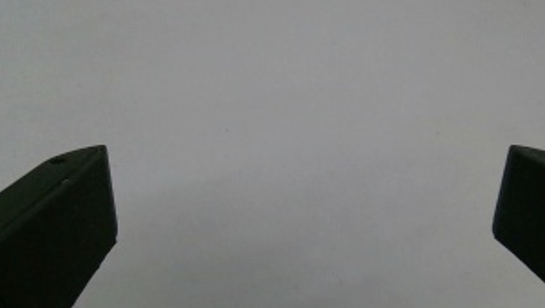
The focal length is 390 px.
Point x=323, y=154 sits 0.187 m from the camera.
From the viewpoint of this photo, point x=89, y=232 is 0.082 m away.
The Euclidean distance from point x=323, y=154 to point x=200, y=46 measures 0.093 m.
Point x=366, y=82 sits 0.218 m from the camera.
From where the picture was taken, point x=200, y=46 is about 0.218 m away.
